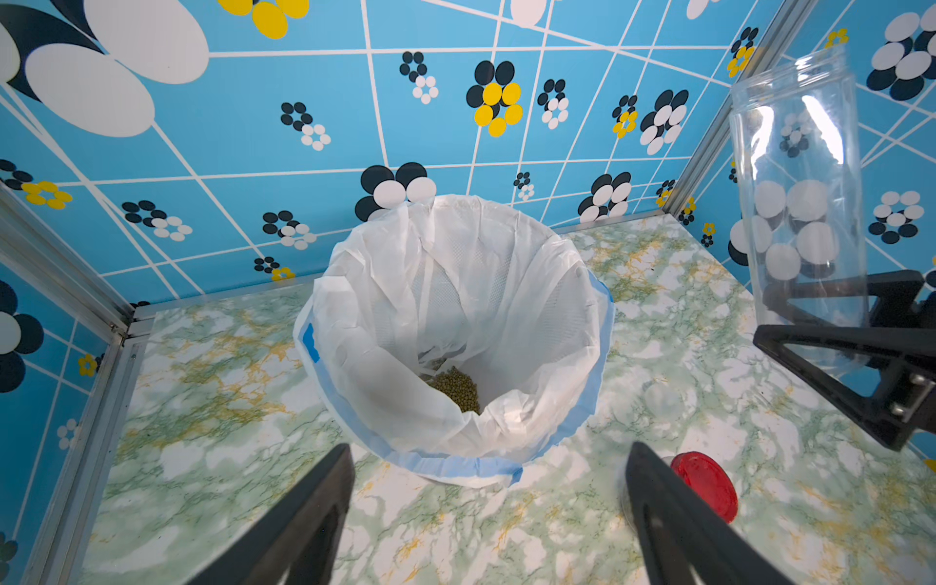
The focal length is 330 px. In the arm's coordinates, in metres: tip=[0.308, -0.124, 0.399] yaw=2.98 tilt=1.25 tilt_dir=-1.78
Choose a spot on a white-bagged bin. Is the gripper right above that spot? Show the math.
White-bagged bin: at (355, 329)
Spot straight below the gripper: (437, 575)
Gap right in the picture ≈ -0.083 m
Gap up in the picture ≈ 0.116 m
Picture right, in the arm's axes = (cos(yaw), sin(yaw)) = (cos(2.98), sin(2.98)) = (-0.987, 0.161)
Picture up, in the arm's axes = (-sin(yaw), cos(yaw)) = (-0.161, -0.987)
Move = gap right · picture right + gap up · picture up = -0.083 · (-0.987, 0.161) + 0.116 · (-0.161, -0.987) = (0.063, -0.128) m
New position = tip + move = (0.308, -0.124) + (0.063, -0.128) = (0.371, -0.252) m
Distance to move = √(0.063² + (-0.128)²) = 0.143 m
Lined up (within 0.02 m)? 0.143 ≥ 0.02, so no
